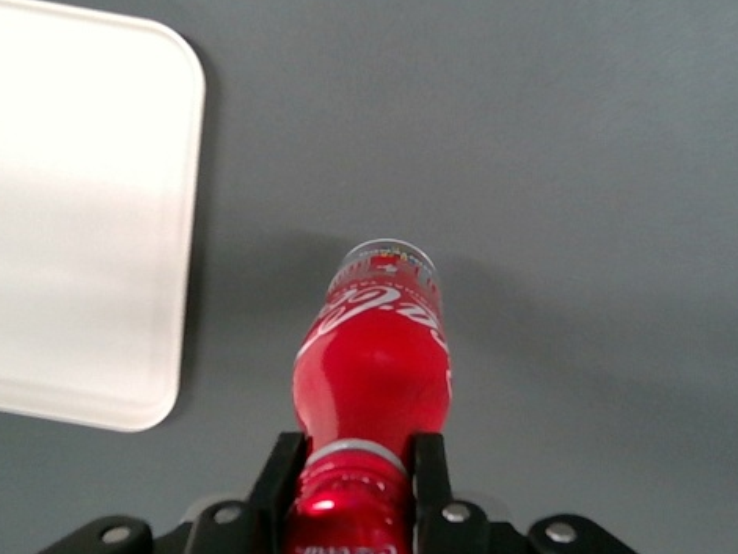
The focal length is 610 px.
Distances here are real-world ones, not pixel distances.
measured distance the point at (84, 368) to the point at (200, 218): 136 mm.
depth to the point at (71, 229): 393 mm.
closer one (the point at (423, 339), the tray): The point at (423, 339).
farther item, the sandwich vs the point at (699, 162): Not found.
